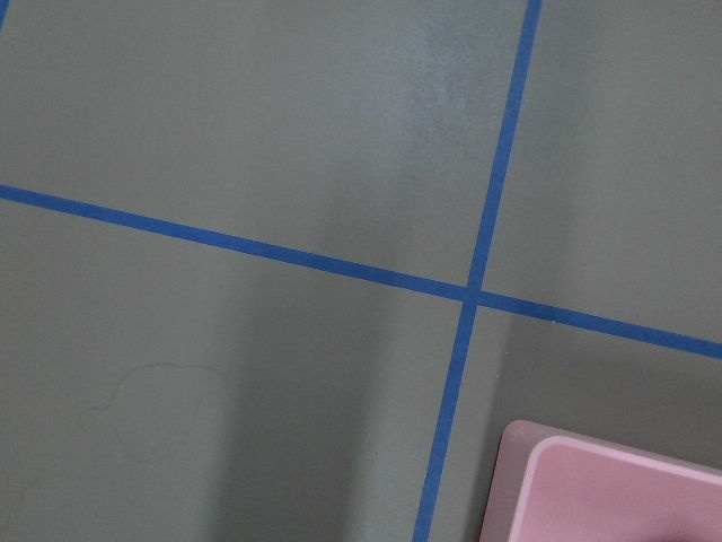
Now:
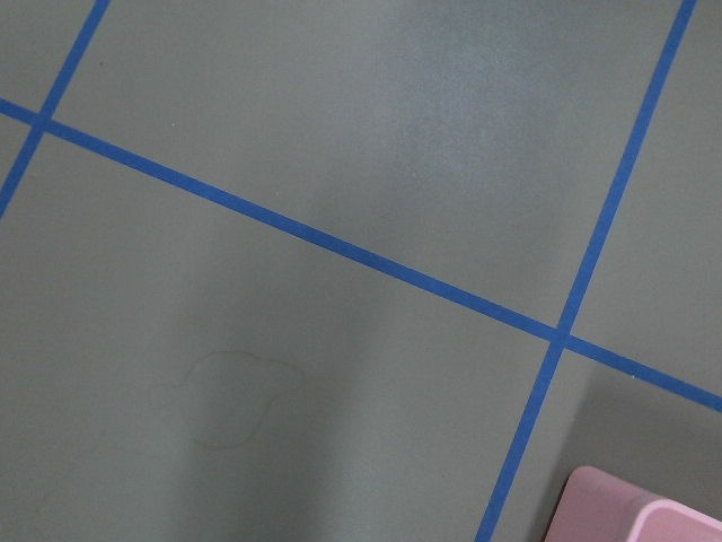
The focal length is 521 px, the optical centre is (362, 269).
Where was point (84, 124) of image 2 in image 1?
out of view
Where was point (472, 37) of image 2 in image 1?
[338, 18]
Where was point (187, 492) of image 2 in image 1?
[130, 508]
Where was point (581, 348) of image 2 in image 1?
[494, 302]
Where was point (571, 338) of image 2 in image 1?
[482, 293]
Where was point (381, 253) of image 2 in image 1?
[282, 244]
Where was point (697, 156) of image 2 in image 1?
[584, 88]
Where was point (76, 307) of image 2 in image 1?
[3, 347]
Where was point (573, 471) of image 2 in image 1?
[505, 428]
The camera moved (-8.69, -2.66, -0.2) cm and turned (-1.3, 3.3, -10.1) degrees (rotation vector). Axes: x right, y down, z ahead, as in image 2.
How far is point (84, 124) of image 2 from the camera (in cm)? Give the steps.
Match in image 1: out of view, so can't triangulate
Depth by eye ~ 37.6 cm
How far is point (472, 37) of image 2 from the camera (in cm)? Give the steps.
Match in image 1: (338, 18)
Lens distortion: small
With the camera's turn undone = (338, 18) rotated by (1.3, -3.3, 10.1) degrees = (354, 0)
Parallax in x = 354 - 472 = -118 px
Pixels from centre = 354 - 362 = -8 px
Depth = (focal length * move right - pixels from centre * move ahead) / parallax = (521 * (-8.69) - (-8) * (-0.2)) / (-118) = (-4527.49 - 1.6) / (-118) = -4529.09 / (-118) = 38.4 cm
